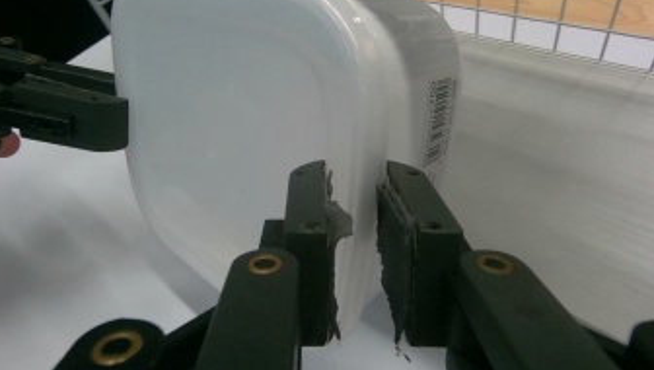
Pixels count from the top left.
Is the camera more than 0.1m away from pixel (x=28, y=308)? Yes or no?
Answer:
Yes
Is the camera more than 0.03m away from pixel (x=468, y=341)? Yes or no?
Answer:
Yes
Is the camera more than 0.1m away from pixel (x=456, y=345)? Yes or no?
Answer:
No
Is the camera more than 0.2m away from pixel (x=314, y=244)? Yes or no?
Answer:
No
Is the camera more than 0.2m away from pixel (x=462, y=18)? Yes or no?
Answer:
Yes
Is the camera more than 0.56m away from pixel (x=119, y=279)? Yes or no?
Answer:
No
